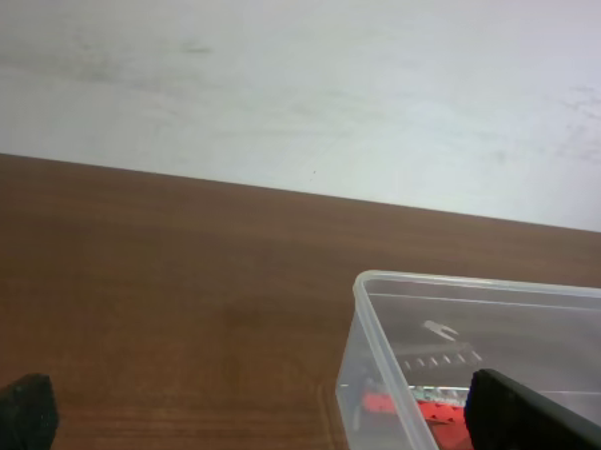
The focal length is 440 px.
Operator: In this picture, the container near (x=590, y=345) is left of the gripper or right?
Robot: right
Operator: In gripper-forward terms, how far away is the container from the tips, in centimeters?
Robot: 19.7
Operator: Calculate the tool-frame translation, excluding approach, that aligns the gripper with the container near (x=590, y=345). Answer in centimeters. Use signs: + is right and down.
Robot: 25.7, 15.0
